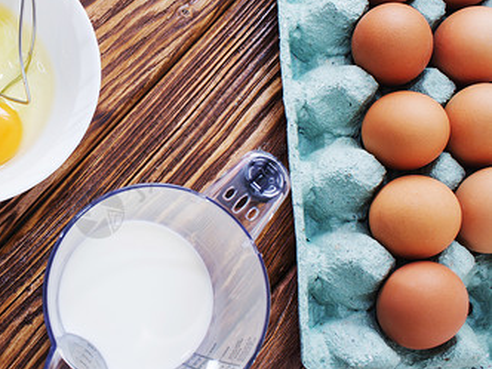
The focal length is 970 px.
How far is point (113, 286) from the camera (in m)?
0.497
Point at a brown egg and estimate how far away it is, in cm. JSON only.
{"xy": [423, 306], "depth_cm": 49.3}
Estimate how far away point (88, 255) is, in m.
0.501
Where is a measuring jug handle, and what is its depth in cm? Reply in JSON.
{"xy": [252, 190], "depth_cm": 50.9}
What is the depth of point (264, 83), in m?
0.552
